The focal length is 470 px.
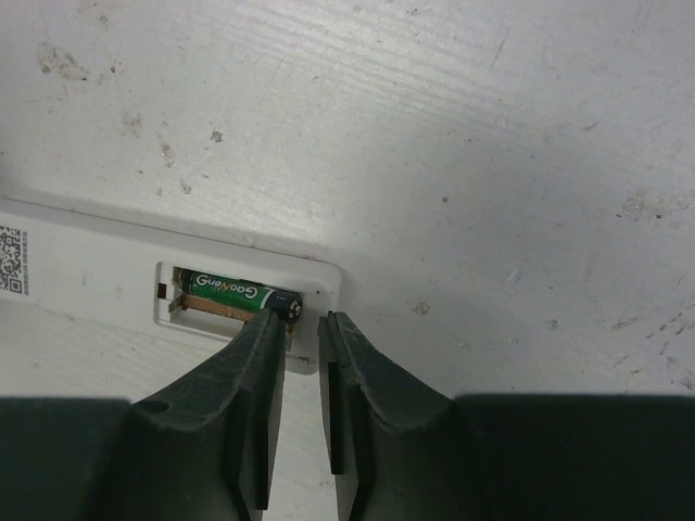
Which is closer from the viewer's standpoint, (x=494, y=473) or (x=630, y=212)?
(x=494, y=473)

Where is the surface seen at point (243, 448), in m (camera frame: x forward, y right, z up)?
(0.080, -0.018, -0.032)

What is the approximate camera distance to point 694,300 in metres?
0.155

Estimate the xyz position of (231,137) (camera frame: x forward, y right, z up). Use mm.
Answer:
(162, -41, 43)

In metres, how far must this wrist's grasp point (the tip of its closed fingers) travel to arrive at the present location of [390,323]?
0.039

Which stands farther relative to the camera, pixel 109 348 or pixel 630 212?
pixel 109 348

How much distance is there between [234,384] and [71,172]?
137 millimetres

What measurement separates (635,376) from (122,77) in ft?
0.674

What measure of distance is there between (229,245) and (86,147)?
68mm

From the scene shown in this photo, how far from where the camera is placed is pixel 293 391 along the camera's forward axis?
0.185 m

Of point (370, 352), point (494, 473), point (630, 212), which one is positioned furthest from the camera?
point (630, 212)

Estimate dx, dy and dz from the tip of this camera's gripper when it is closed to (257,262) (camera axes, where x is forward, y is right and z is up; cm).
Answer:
(1.0, -1.6, 1.7)

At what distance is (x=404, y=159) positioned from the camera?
0.512 ft

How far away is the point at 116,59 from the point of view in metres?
0.160

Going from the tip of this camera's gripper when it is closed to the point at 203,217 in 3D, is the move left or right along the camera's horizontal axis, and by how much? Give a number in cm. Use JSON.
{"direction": "left", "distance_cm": 3.9}

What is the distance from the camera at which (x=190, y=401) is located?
0.244ft

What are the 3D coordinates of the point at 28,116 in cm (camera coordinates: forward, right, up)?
(17.1, -12.3, 5.5)

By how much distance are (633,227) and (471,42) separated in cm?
7.6

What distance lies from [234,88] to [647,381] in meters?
0.171

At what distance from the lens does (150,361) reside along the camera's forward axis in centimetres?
19.2

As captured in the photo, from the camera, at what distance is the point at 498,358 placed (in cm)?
17.0

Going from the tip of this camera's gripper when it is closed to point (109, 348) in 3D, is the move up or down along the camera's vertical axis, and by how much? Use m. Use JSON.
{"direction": "down", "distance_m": 0.020}

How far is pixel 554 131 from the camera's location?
14.8 centimetres

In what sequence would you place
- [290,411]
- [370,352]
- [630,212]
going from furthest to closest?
[290,411] > [630,212] > [370,352]

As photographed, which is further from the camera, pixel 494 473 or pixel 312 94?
pixel 312 94

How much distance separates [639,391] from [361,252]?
0.343ft

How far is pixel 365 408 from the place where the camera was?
2.91 inches
